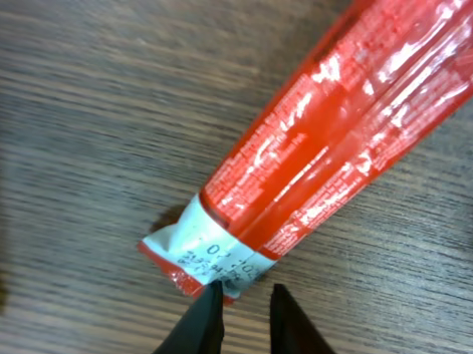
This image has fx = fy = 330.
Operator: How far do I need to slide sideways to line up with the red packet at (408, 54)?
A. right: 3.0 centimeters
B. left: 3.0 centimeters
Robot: A
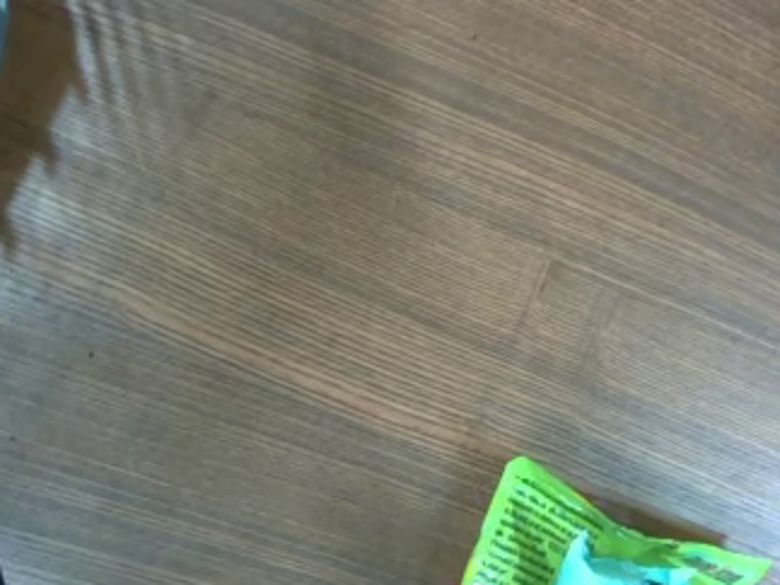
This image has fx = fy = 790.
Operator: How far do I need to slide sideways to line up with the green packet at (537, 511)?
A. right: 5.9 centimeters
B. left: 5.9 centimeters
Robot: A
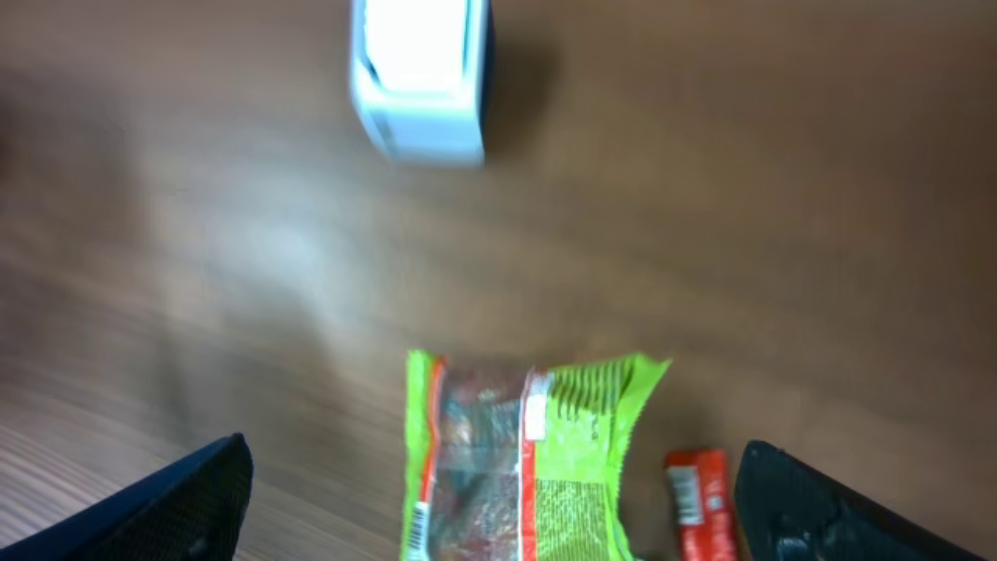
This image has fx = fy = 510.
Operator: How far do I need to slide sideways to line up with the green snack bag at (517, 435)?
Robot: right: 1.3 centimeters
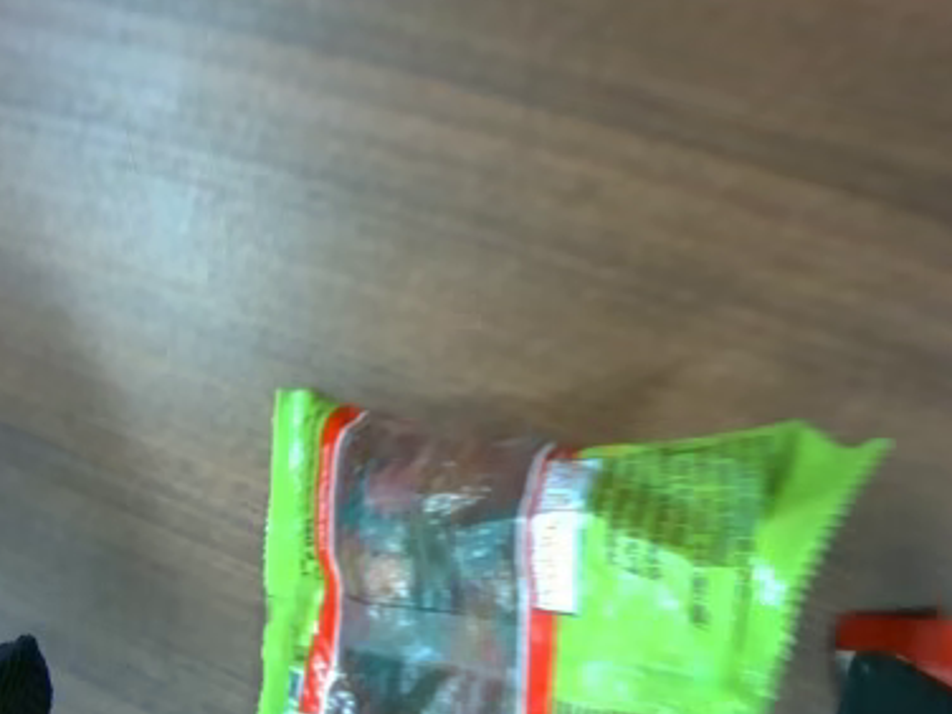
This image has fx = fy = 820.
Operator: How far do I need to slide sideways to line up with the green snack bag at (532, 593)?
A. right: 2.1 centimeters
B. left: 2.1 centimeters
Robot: A
